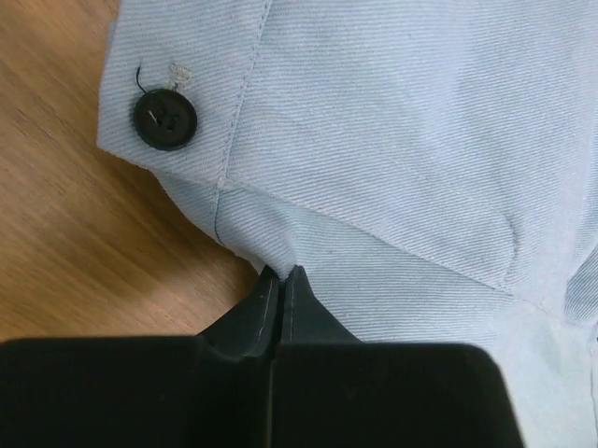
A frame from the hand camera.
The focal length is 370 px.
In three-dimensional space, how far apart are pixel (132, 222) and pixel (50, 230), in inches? ~1.0 inches
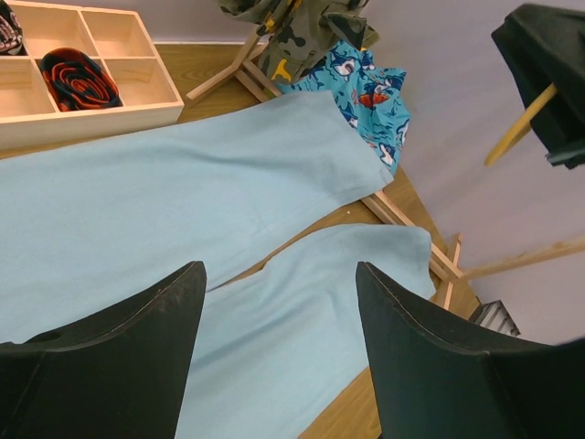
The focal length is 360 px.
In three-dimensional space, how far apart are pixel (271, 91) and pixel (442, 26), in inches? ~15.3 inches
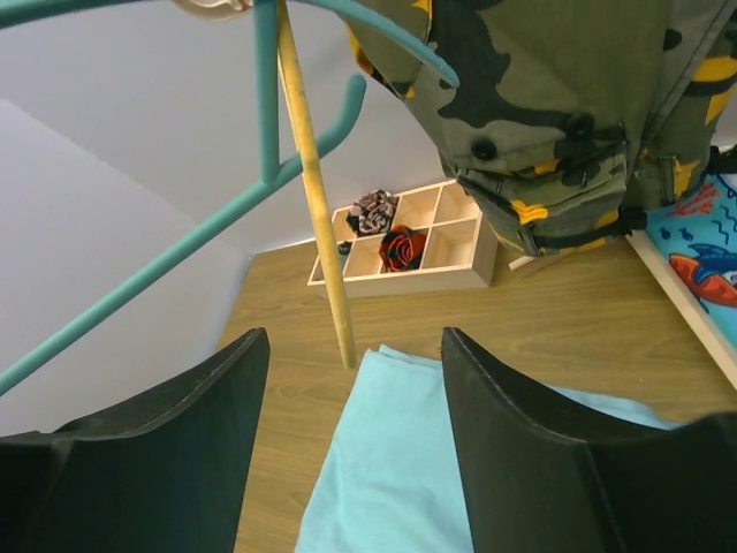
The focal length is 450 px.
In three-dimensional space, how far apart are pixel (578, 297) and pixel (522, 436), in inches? ~19.7 inches
